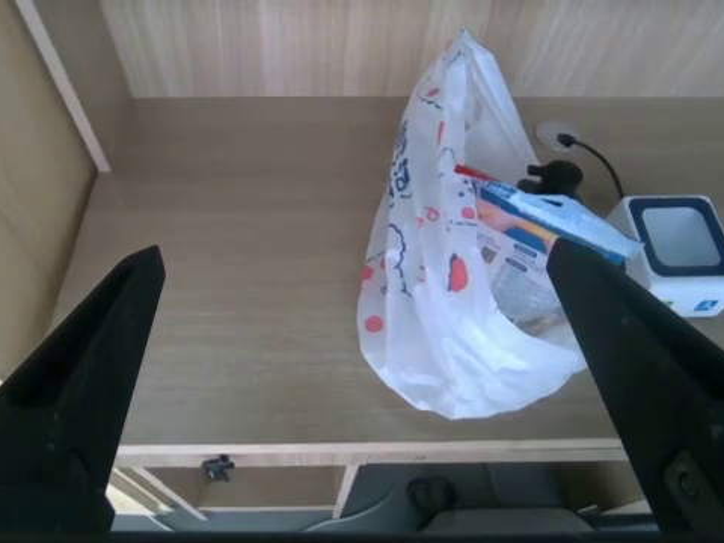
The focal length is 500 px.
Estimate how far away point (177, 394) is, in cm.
45.6
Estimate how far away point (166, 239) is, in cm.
55.4
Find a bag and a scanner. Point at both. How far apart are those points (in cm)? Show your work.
Bag: at (444, 302), depth ≈ 39.8 cm
Scanner: at (679, 251), depth ≈ 48.1 cm
Offset across the image ≈ 25.8 cm
Depth offset = 48.1 - 39.8 = 8.3 cm
Total distance = √(offset across the image² + depth offset²) = √(25.8² + 8.3²) = 27.1 cm
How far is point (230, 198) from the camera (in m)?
0.587
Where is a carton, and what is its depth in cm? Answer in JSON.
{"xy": [546, 223], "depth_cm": 40.0}
